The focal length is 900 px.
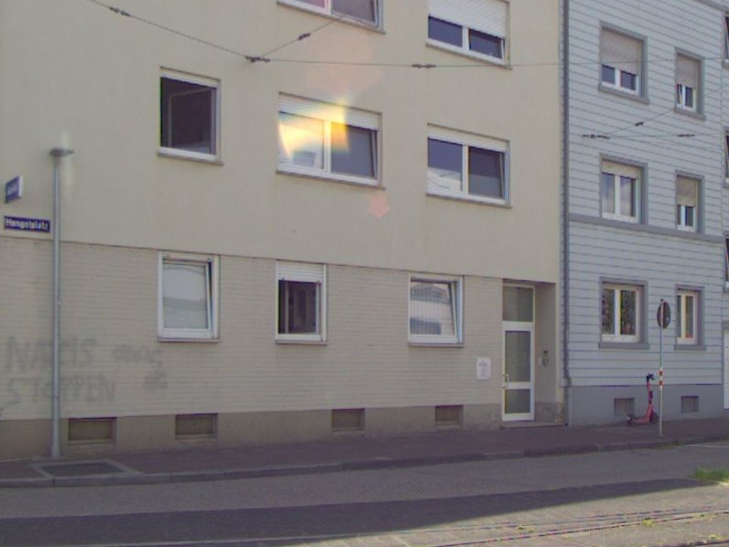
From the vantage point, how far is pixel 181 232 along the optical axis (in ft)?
51.4

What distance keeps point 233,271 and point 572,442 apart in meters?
7.28

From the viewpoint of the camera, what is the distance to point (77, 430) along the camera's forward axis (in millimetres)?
14563

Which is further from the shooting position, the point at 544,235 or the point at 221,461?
the point at 544,235

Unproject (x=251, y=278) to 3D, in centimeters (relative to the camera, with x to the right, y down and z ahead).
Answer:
(-202, 10, 1636)

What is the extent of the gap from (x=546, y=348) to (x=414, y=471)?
9.12 meters

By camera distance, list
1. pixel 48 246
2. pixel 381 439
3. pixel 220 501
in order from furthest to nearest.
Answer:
pixel 381 439 > pixel 48 246 > pixel 220 501

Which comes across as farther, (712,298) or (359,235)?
(712,298)

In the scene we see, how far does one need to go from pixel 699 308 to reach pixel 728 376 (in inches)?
106

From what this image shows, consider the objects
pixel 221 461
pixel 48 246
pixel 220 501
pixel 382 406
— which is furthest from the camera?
pixel 382 406

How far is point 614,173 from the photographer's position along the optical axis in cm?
2274

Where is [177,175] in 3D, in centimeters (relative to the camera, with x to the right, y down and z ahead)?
(-316, -159, 1568)

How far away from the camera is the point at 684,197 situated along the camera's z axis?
2418 cm

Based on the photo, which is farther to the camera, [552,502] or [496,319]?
[496,319]

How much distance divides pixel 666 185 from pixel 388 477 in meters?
14.8

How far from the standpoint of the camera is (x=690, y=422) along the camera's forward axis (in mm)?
20541

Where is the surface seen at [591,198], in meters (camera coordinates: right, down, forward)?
(5.53, -1.74, 21.69)

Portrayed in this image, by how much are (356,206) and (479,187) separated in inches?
138

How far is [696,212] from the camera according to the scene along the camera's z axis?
79.6 ft

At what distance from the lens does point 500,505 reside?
9.07 m

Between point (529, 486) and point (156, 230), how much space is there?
8147 mm

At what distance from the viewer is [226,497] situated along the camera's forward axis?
32.7ft

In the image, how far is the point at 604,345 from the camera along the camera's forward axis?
21673 millimetres
